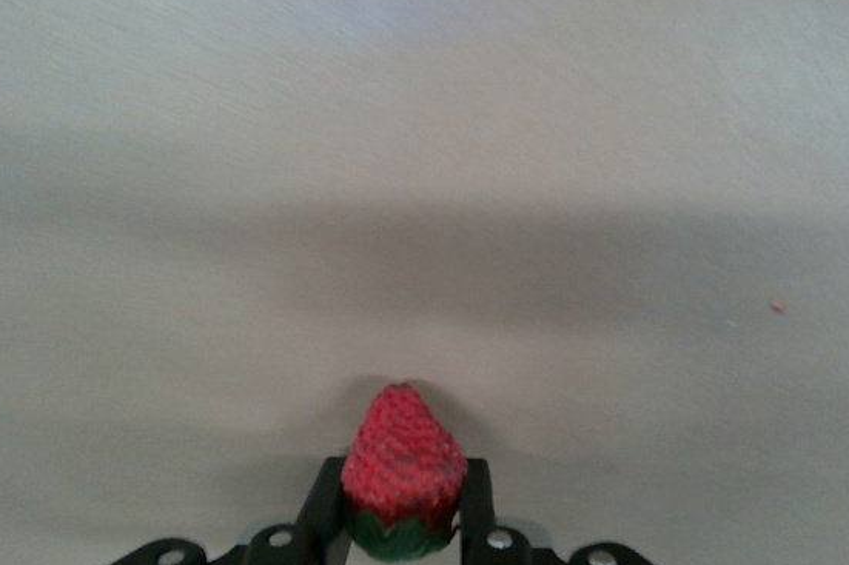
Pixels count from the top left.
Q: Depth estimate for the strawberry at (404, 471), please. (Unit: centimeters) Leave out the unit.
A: 13.7
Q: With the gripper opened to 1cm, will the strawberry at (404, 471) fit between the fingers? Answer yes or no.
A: no
